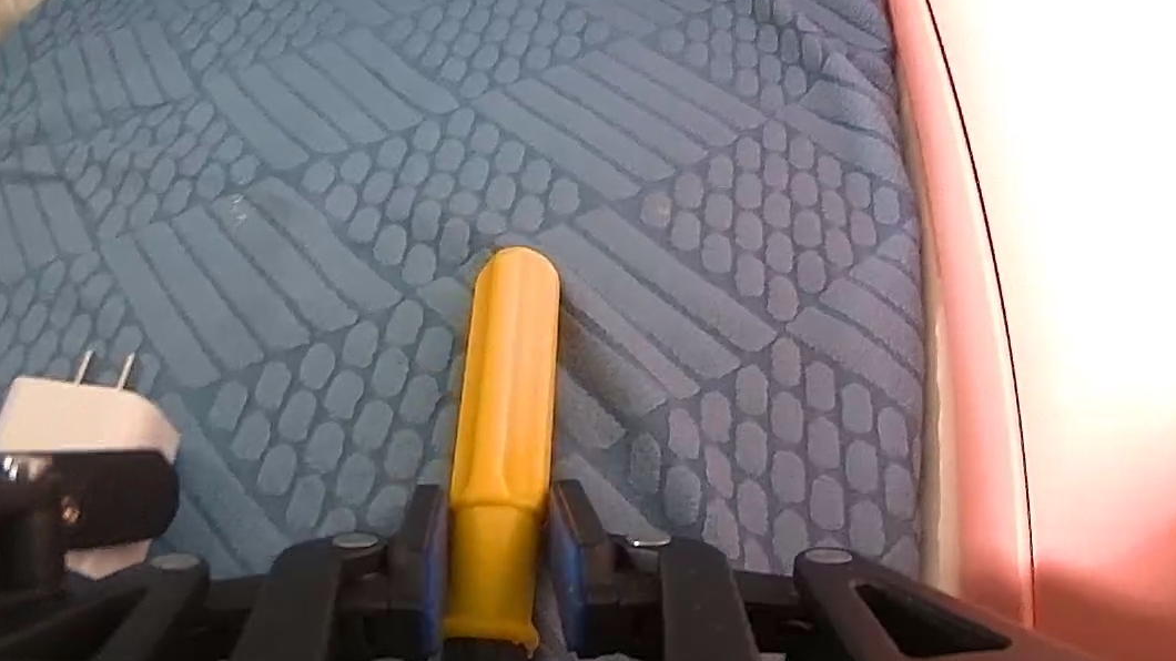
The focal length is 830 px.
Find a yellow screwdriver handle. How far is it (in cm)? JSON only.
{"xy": [499, 482], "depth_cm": 13.6}
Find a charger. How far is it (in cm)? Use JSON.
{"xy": [43, 412], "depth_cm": 16.5}
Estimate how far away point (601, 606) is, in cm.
8.9
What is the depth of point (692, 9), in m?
0.275
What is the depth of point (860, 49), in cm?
25.4
